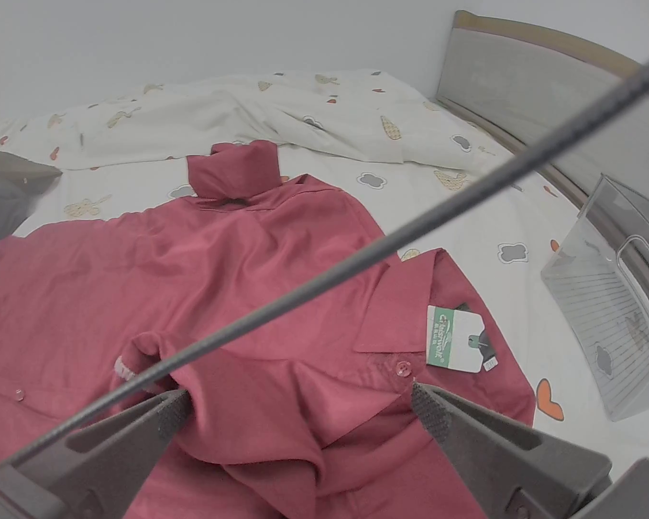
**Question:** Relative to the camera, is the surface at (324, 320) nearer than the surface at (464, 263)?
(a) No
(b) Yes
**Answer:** b

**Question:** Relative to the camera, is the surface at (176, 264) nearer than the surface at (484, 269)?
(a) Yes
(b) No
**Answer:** a

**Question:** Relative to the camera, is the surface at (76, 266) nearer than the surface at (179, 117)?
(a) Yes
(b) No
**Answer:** a

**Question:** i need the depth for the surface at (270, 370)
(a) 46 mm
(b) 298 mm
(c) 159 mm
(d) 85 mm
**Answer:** c

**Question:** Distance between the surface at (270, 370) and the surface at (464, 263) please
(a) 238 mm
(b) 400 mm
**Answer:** a

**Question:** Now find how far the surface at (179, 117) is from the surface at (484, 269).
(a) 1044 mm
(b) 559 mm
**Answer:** b

